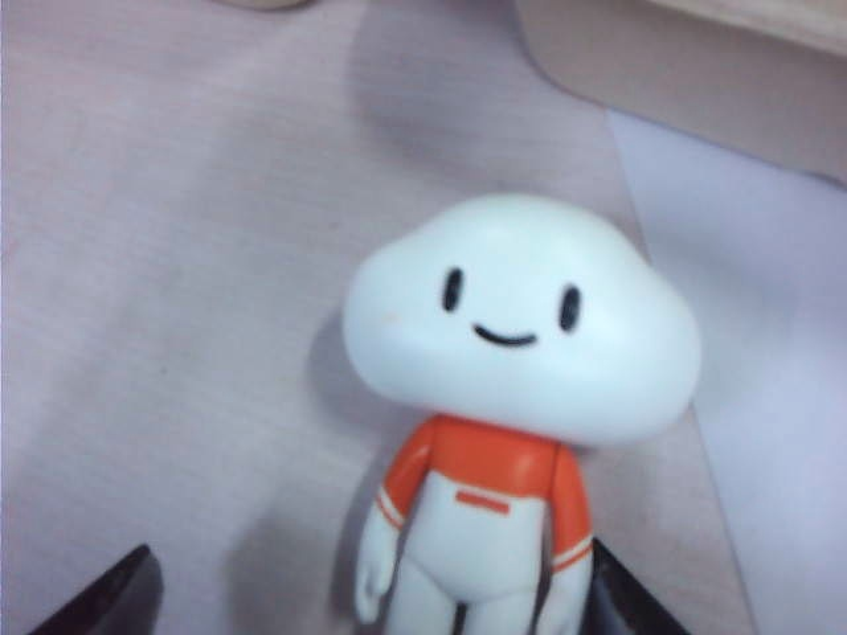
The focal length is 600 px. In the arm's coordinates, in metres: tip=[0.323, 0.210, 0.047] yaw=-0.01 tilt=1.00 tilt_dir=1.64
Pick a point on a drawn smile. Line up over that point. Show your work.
Drawn smile: at (519, 340)
Going straight down, the gripper lands at: (376, 550)
Error right in the picture ≈ 0.024 m
Error up in the picture ≈ 0.025 m
Picture right, in the arm's axes = (cos(yaw), sin(yaw)) = (cos(-0.01), sin(-0.01)) = (1.000, -0.010)
Picture up, in the arm's axes = (-sin(yaw), cos(yaw)) = (0.010, 1.000)
Move = error right × picture right + error up × picture up = 0.024 × (1.000, -0.010) + 0.025 × (0.010, 1.000) = (0.024, 0.025) m
Goal = tip + move = (0.323, 0.210) + (0.024, 0.025) = (0.347, 0.235) m
Distance to move = √(0.024² + 0.025²) = 0.035 m
Lined up before moving (within 0.02 m)? 0.035 ≥ 0.02, so no
